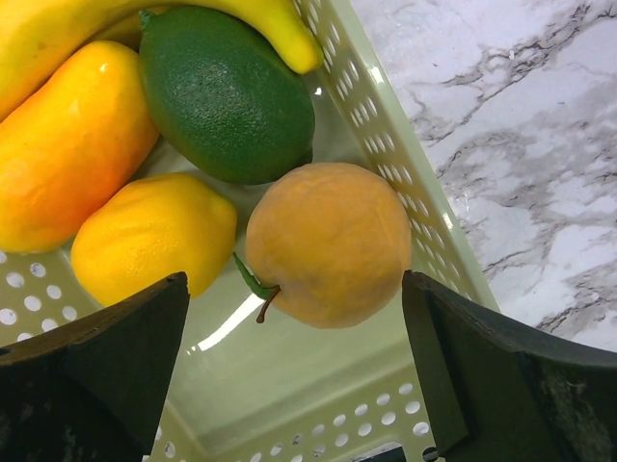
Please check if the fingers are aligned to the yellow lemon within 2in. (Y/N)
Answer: N
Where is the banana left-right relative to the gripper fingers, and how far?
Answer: Left by 3.7in
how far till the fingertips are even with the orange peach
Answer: Approx. 0.3in
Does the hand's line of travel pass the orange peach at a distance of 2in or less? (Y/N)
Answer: Y
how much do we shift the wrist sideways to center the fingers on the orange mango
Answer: Left by 4.0in
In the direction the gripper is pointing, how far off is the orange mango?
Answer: Approx. 1.9in
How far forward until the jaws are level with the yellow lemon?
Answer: Approx. 1.0in
